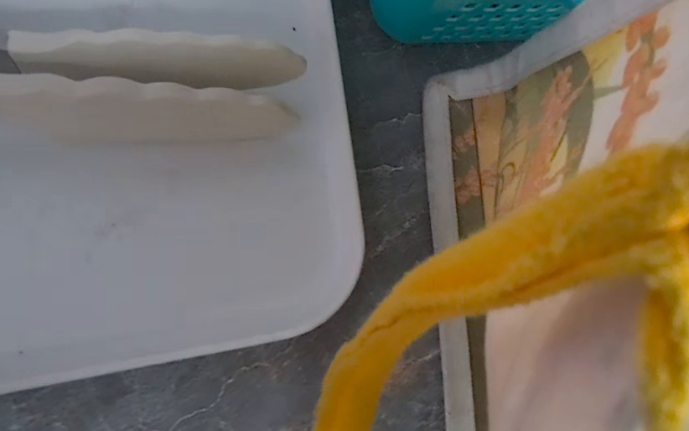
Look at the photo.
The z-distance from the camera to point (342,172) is 243 mm.
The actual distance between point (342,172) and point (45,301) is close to 107 mm.
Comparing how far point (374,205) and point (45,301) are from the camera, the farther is point (374,205).
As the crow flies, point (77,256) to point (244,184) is 58 mm.
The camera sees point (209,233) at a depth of 232 mm.
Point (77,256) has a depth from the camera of 223 mm.
